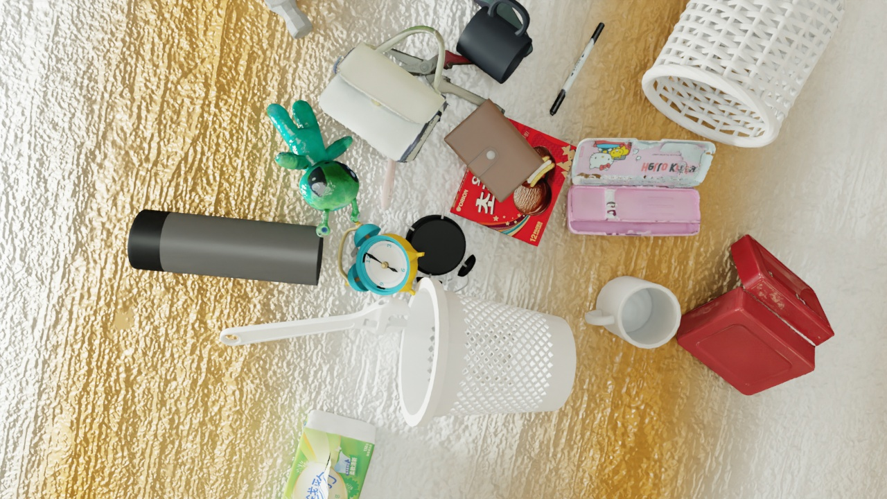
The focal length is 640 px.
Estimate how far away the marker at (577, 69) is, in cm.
92.3
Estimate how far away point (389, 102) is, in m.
0.81
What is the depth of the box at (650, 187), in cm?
92.4
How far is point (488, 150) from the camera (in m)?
0.88
